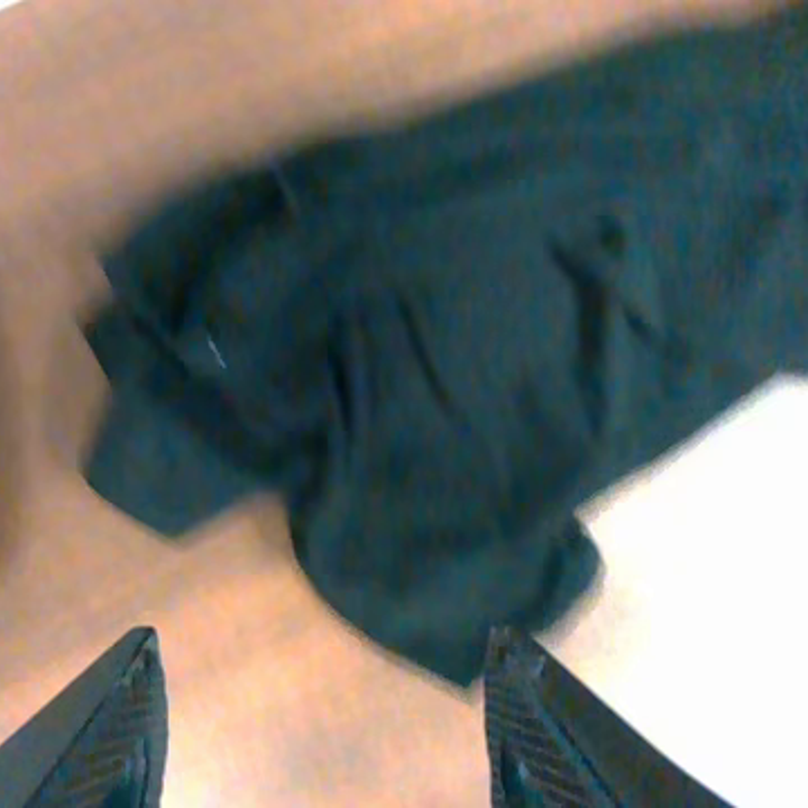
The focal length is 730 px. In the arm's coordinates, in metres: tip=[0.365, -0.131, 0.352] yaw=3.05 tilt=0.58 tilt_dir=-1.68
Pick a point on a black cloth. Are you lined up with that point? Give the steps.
Black cloth: at (445, 315)
Spot straight below the gripper: (320, 536)
Gap right in the image ≈ 0.077 m
Gap up in the image ≈ 0.137 m
Image right, in the arm's axes = (cos(yaw), sin(yaw)) = (cos(3.05), sin(3.05)) = (-0.996, 0.091)
Image up, in the arm's axes = (-sin(yaw), cos(yaw)) = (-0.091, -0.996)
Move = gap right × image right + gap up × image up = 0.077 × (-0.996, 0.091) + 0.137 × (-0.091, -0.996) = (-0.089, -0.129) m
Goal = tip + move = (0.365, -0.131) + (-0.089, -0.129) = (0.276, -0.260) m
Distance to move = √((-0.089)² + (-0.129)²) = 0.157 m
Lined up (within 0.02 m)? 0.157 ≥ 0.02, so no
